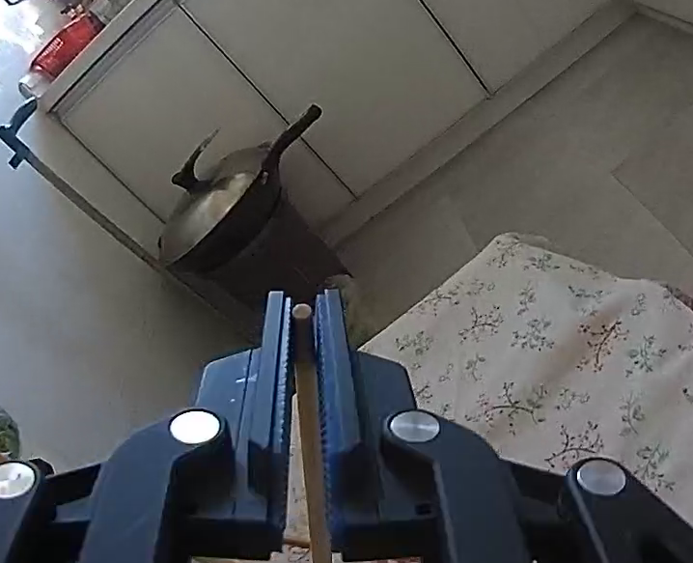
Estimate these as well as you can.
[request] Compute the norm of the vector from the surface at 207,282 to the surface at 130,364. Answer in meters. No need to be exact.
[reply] Approximately 0.28 m.
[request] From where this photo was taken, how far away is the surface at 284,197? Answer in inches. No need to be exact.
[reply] I'd say 47 in.
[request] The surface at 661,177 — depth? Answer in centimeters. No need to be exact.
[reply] Maybe 92 cm.
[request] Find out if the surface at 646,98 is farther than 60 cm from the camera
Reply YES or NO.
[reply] YES.
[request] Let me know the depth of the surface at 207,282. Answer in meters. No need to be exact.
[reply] I'd estimate 1.24 m.
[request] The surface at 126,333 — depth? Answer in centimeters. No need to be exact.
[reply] Approximately 106 cm.
